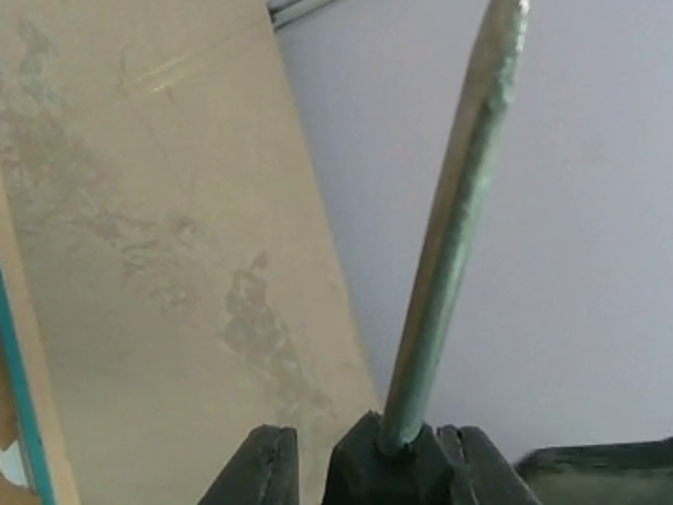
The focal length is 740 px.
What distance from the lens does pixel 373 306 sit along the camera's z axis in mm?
801

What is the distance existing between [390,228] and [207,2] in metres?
0.30

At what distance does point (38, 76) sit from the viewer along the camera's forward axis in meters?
0.43

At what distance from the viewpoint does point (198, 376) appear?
18.75 inches

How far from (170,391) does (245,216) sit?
0.20 meters

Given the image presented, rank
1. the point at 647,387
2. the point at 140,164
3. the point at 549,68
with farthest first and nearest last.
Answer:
the point at 549,68, the point at 647,387, the point at 140,164

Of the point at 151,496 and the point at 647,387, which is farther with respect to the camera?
the point at 647,387

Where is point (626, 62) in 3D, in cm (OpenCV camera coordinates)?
(29.4, -19.2, 72.2)

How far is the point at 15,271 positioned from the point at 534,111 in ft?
1.84

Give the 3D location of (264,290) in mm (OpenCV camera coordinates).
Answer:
(-58, 29, 595)

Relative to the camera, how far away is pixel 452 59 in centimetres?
79.6

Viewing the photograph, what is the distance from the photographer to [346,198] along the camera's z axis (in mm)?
828

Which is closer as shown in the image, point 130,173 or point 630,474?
point 630,474

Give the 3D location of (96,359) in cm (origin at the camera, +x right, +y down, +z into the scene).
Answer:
(-12.8, 5.7, 39.9)

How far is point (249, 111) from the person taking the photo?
682 millimetres

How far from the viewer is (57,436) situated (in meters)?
0.34

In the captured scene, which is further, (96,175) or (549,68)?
(549,68)

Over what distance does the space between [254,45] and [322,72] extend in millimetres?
132

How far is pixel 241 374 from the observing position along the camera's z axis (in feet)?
1.72

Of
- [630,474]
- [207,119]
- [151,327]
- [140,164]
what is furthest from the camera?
[207,119]

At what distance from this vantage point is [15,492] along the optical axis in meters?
0.32

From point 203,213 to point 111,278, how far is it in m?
0.13

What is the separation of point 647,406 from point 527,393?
113mm
